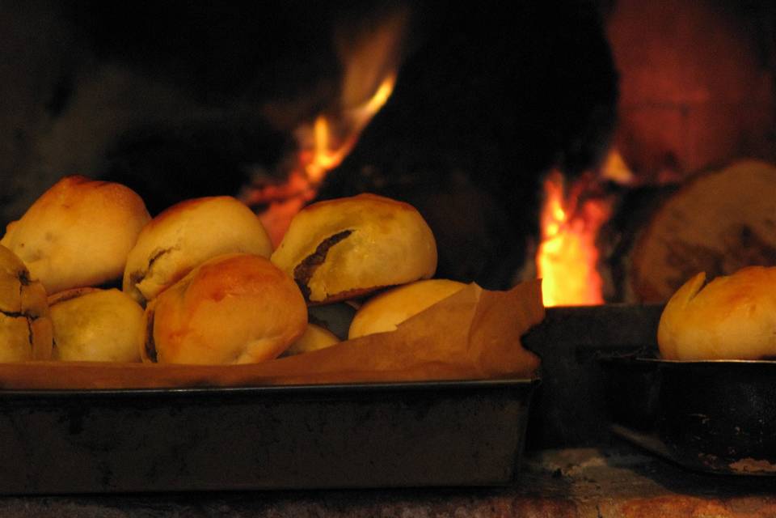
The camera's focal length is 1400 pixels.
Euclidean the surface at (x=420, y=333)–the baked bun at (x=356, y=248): 8.1 centimeters
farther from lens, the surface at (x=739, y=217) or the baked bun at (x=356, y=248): the surface at (x=739, y=217)
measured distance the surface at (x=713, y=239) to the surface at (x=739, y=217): 2.6 centimeters
